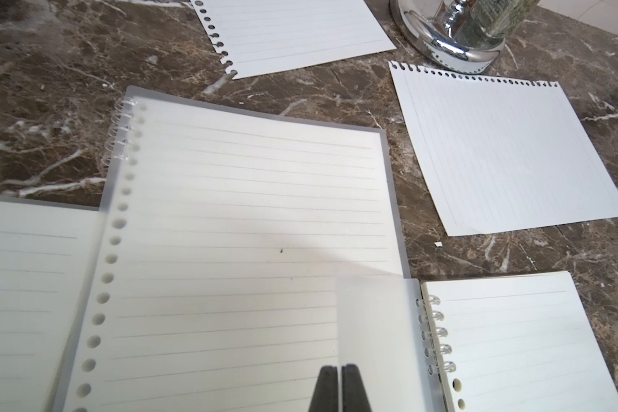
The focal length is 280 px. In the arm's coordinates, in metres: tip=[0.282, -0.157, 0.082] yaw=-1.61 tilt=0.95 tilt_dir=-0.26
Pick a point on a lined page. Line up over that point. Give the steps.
Lined page: pixel (280, 21)
Going straight down, the gripper lands at: (300, 374)
Gap right in the picture: about -0.035 m
Gap up in the picture: about 0.276 m
Picture right, in the arm's axes = (cos(yaw), sin(yaw)) = (cos(-1.61), sin(-1.61)) = (-0.039, -0.999)
Picture up, in the arm's axes = (-sin(yaw), cos(yaw)) = (0.999, -0.039)
Move = gap right * picture right + gap up * picture up = -0.035 * (-0.039, -0.999) + 0.276 * (0.999, -0.039) = (0.277, 0.024) m
Target = tip + move = (0.282, -0.157) + (0.277, 0.024) = (0.559, -0.133) m
Length of the move = sqrt(0.277^2 + 0.024^2) = 0.278 m
Lined up to begin with (within 0.02 m)? 0.278 >= 0.02, so no
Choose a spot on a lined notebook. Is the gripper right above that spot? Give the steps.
Lined notebook: pixel (532, 397)
Going straight down, the gripper lands at: (300, 374)
Gap right in the picture: about 0.159 m
Gap up in the picture: about -0.014 m
Picture right, in the arm's axes = (cos(yaw), sin(yaw)) = (cos(-1.61), sin(-1.61)) = (-0.039, -0.999)
Picture up, in the arm's axes = (-sin(yaw), cos(yaw)) = (0.999, -0.039)
Move = gap right * picture right + gap up * picture up = 0.159 * (-0.039, -0.999) + (-0.014) * (0.999, -0.039) = (-0.020, -0.158) m
Target = tip + move = (0.282, -0.157) + (-0.020, -0.158) = (0.262, -0.315) m
Length of the move = sqrt((-0.020)^2 + (-0.158)^2) = 0.159 m
Lined up (within 0.02 m)? 0.159 >= 0.02, so no
